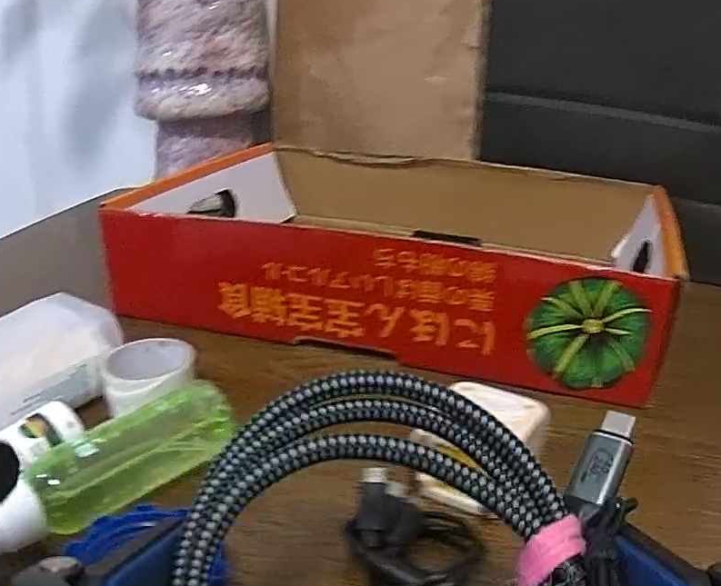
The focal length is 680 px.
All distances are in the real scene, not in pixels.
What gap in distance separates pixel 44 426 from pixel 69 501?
4.4cm

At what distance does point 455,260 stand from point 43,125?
28.38 inches

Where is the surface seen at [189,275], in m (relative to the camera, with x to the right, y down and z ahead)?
(-0.098, -0.011, 0.381)

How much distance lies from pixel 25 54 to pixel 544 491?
35.43 inches

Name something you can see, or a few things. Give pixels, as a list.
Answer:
- pink tie (546, 553)
- braided cable coil (360, 494)

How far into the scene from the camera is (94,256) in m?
0.533

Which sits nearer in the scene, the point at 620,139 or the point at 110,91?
the point at 620,139

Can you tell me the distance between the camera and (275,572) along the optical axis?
21.5 centimetres

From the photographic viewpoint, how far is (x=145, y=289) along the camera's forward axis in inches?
15.67

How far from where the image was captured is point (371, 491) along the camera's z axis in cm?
22.7

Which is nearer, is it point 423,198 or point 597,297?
point 597,297

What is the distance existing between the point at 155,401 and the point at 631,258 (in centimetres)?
33.8

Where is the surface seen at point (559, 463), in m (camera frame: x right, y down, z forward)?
(0.085, 0.072, 0.274)

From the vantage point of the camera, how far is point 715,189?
0.470 meters

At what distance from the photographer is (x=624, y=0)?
453mm

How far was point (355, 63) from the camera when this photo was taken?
58.7cm

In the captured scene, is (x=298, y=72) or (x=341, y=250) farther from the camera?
(x=298, y=72)

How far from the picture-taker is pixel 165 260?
383mm
